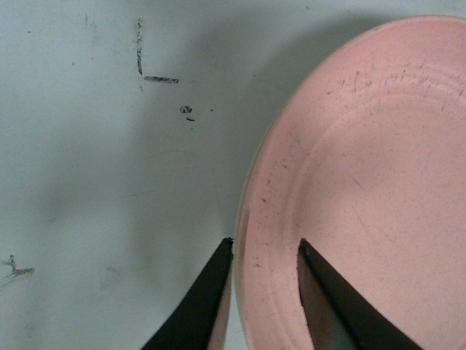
From the fingertips, the distance to the pink plate at [358, 173] comes to 8.7 cm.
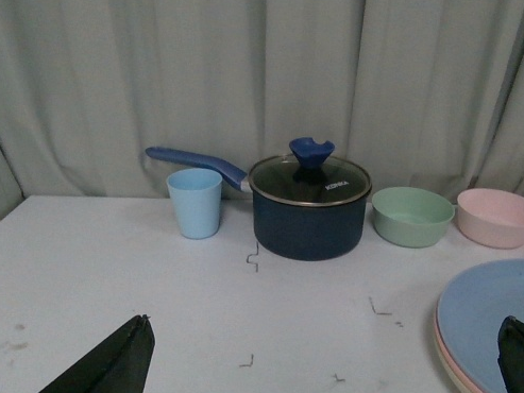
From the fingertips, the distance to the pot at [298, 232] comes to 44.6 cm.
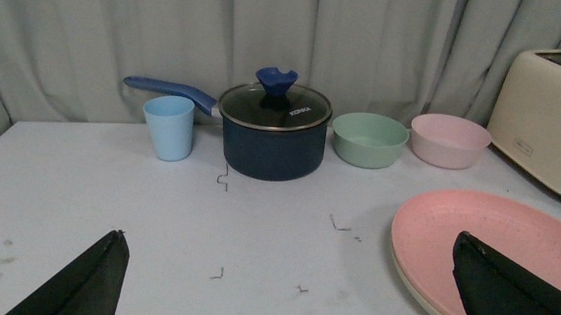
From the fingertips, the distance to the pink plate at [428, 222] comes to 43.5 cm.
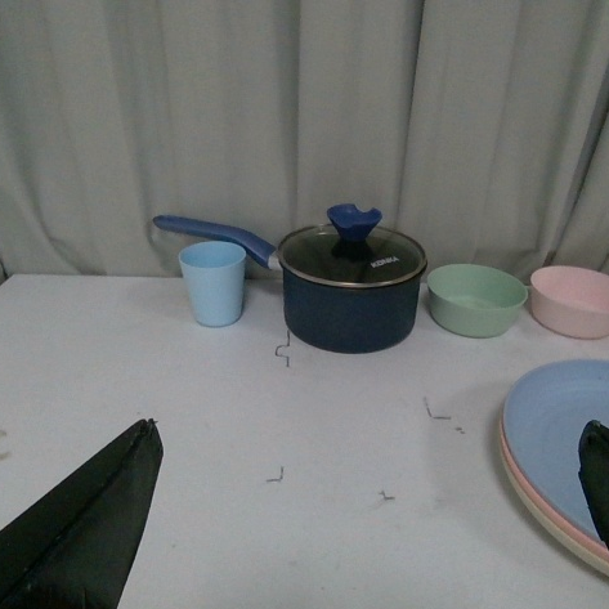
From the fingertips, the distance to the pot at [352, 271] comes to 44.8 cm.
